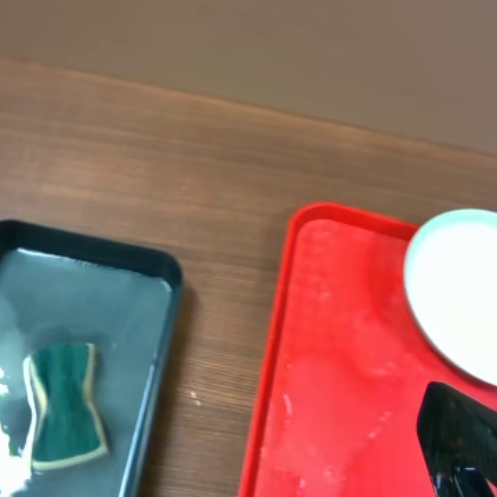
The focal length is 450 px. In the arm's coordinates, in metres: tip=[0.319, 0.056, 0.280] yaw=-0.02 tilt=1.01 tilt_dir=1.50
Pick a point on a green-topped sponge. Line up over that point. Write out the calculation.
Green-topped sponge: pixel (68, 435)
Where the gripper would land: (159, 490)
Gap right in the picture ≈ -0.071 m
Gap up in the picture ≈ 0.033 m
Picture right, in the arm's axes = (cos(yaw), sin(yaw)) = (cos(-0.02), sin(-0.02)) = (1.000, -0.020)
Picture up, in the arm's axes = (-sin(yaw), cos(yaw)) = (0.020, 1.000)
Move = gap right * picture right + gap up * picture up = -0.071 * (1.000, -0.020) + 0.033 * (0.020, 1.000) = (-0.070, 0.034) m
Target = tip + move = (0.319, 0.056) + (-0.070, 0.034) = (0.249, 0.090) m
Length of the move = sqrt((-0.070)^2 + 0.034^2) = 0.078 m
Lined up before moving (within 0.02 m)? 0.078 >= 0.02, so no
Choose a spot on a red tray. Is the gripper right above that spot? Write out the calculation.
Red tray: pixel (351, 361)
Where the gripper would land: (159, 490)
Gap right in the picture ≈ 0.169 m
Gap up in the picture ≈ 0.107 m
Picture right, in the arm's axes = (cos(yaw), sin(yaw)) = (cos(-0.02), sin(-0.02)) = (1.000, -0.020)
Picture up, in the arm's axes = (-sin(yaw), cos(yaw)) = (0.020, 1.000)
Move = gap right * picture right + gap up * picture up = 0.169 * (1.000, -0.020) + 0.107 * (0.020, 1.000) = (0.171, 0.104) m
Target = tip + move = (0.319, 0.056) + (0.171, 0.104) = (0.490, 0.160) m
Length of the move = sqrt(0.171^2 + 0.104^2) = 0.200 m
Lined up (within 0.02 m)? 0.200 >= 0.02, so no
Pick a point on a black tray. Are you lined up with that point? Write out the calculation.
Black tray: pixel (53, 285)
Where the gripper would land: (159, 490)
Gap right in the picture ≈ -0.108 m
Gap up in the picture ≈ 0.167 m
Picture right, in the arm's axes = (cos(yaw), sin(yaw)) = (cos(-0.02), sin(-0.02)) = (1.000, -0.020)
Picture up, in the arm's axes = (-sin(yaw), cos(yaw)) = (0.020, 1.000)
Move = gap right * picture right + gap up * picture up = -0.108 * (1.000, -0.020) + 0.167 * (0.020, 1.000) = (-0.105, 0.169) m
Target = tip + move = (0.319, 0.056) + (-0.105, 0.169) = (0.214, 0.225) m
Length of the move = sqrt((-0.105)^2 + 0.169^2) = 0.199 m
Lined up (within 0.02 m)? 0.199 >= 0.02, so no
